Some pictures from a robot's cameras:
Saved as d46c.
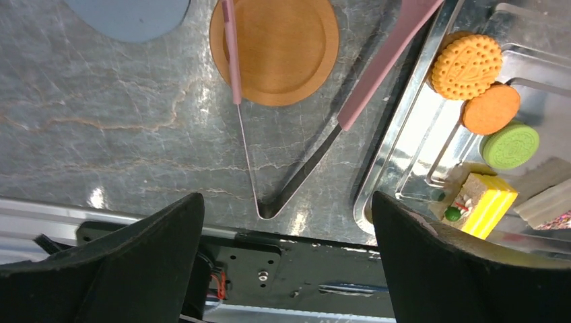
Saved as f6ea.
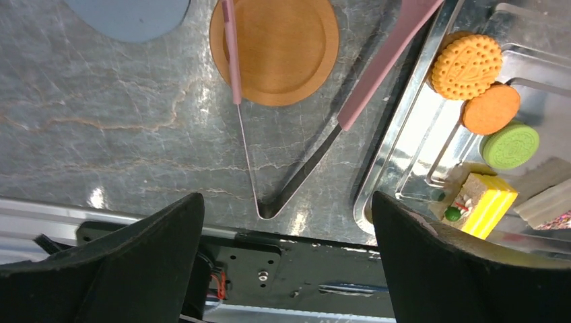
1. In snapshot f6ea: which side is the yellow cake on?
right
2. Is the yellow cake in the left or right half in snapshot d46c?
right
